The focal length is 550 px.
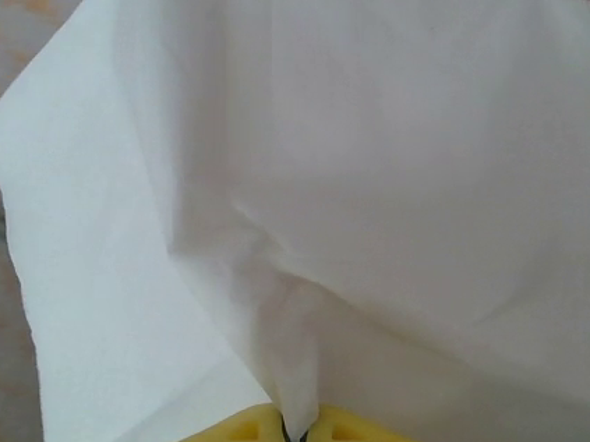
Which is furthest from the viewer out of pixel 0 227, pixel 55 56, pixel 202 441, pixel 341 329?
pixel 0 227

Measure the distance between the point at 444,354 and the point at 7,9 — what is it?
48.7 cm

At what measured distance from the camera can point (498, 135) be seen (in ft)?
0.431

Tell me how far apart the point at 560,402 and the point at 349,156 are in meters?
0.072

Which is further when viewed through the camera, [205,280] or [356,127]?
[356,127]

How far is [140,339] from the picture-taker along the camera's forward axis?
0.394ft

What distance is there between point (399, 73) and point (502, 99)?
29 millimetres

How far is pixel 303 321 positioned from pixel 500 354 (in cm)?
4.7

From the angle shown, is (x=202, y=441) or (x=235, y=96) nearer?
(x=202, y=441)

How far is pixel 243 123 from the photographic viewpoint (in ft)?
0.365

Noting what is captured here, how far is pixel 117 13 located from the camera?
11.8 cm

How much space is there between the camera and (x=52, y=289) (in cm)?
14.3

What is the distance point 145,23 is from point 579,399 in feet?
0.408

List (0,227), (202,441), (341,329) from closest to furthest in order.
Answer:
(202,441) → (341,329) → (0,227)

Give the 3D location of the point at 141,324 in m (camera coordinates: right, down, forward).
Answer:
(-0.034, 0.023, 0.120)

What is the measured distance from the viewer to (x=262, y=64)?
0.380ft

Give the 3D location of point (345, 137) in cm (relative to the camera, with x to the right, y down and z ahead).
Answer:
(1.1, -1.8, 11.7)

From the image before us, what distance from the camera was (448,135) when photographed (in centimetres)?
12.6

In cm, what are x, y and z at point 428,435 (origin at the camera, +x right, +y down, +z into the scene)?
(2.7, 4.3, 10.8)

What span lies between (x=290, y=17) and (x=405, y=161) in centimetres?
4.0

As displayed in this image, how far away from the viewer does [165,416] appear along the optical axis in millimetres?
115

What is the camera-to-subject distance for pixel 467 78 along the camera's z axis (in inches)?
5.15

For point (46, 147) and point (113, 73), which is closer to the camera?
point (113, 73)
